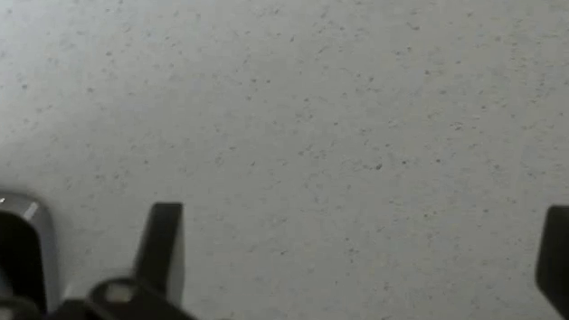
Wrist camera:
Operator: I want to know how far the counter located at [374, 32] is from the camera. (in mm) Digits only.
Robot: 498
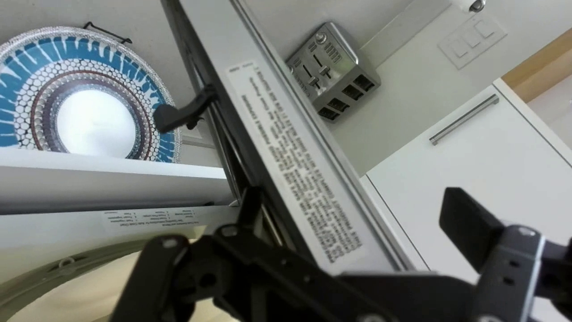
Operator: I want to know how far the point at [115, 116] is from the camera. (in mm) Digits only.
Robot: 762
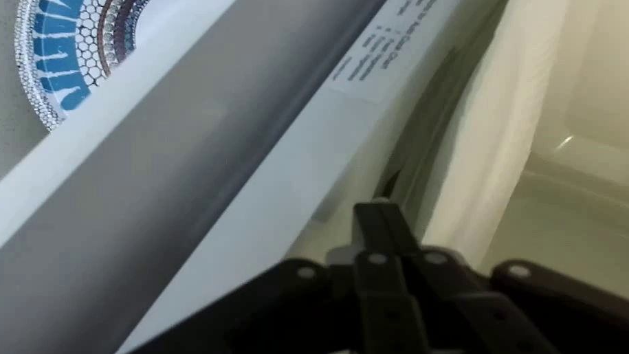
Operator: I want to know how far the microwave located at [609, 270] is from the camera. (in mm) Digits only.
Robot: 455
